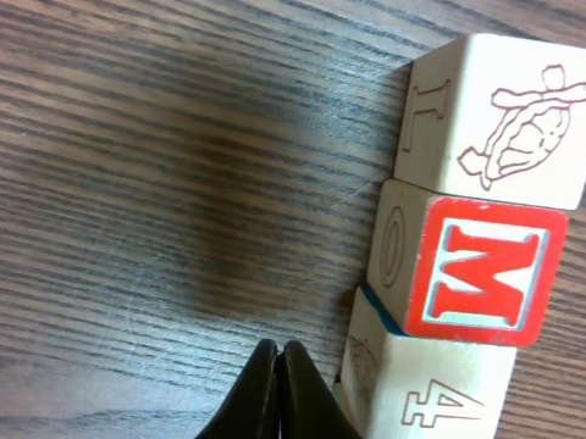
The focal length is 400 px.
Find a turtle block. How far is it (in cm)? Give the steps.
Position in the image: (508, 95)
Edges: (493, 198), (518, 39)
Span in pixels = √((518 − 493)² + (198 − 39)²) = 161 px
Physical span ≈ 3.0 cm
Distance from the camera = focal length × physical span ÷ span in pixels = 400 × 3.0 ÷ 161 = 7.5 cm
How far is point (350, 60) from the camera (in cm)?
10.0
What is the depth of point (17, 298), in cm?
10.8
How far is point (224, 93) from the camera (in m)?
0.100
